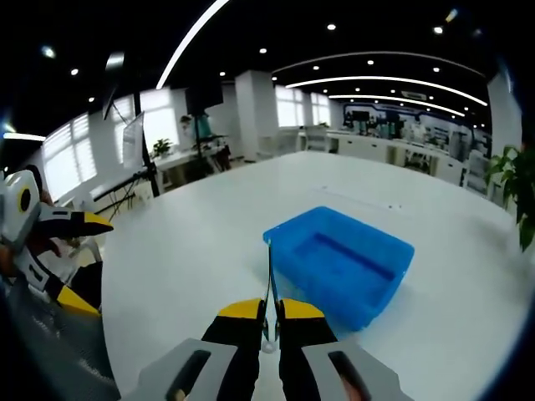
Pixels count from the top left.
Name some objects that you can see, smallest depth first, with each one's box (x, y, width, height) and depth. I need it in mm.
- blue plastic tray: [263, 206, 152, 124]; 217 mm
- computer monitor: [123, 113, 21, 57]; 539 mm
- computer monitor: [186, 75, 37, 41]; 1398 mm
- white desk: [154, 146, 70, 48]; 1780 mm
- green potted plant: [152, 139, 19, 19]; 2439 mm
- office chair: [305, 126, 23, 26]; 2662 mm
- computer monitor: [385, 110, 15, 12]; 3586 mm
- computer monitor: [352, 110, 17, 12]; 4043 mm

